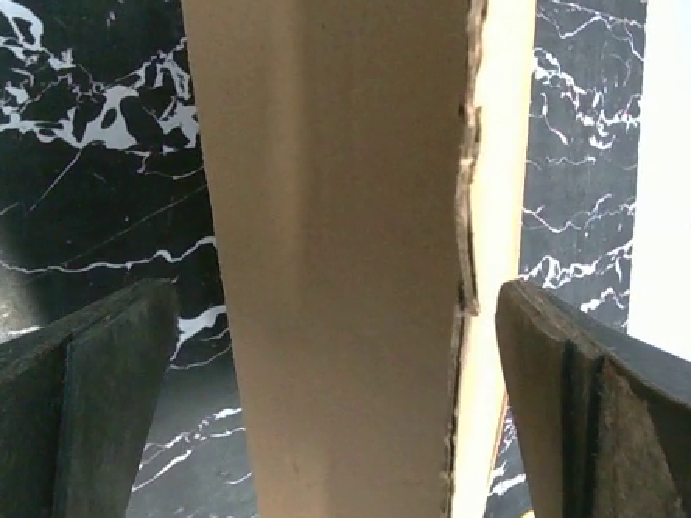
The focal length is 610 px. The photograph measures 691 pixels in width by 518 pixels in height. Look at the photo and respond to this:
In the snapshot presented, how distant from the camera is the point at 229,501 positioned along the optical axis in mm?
329

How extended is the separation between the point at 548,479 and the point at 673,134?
0.519m

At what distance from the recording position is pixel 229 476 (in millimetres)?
327

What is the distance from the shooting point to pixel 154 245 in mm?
282

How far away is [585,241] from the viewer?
1.655ft

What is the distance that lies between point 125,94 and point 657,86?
0.472m

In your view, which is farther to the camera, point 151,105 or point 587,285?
point 587,285

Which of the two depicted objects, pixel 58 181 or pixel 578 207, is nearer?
pixel 58 181

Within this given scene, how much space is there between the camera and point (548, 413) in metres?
0.113

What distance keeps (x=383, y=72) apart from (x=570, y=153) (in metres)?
0.409

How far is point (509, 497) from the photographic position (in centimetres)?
48.9

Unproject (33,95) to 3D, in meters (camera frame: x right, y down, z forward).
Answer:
(-0.124, -0.065, 0.242)

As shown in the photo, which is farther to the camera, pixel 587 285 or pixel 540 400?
pixel 587 285

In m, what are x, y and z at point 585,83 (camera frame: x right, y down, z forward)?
(0.191, -0.139, 0.471)

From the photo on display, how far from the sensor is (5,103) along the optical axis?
0.236m

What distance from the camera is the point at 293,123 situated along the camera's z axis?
0.118 meters

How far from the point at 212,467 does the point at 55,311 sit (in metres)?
0.116
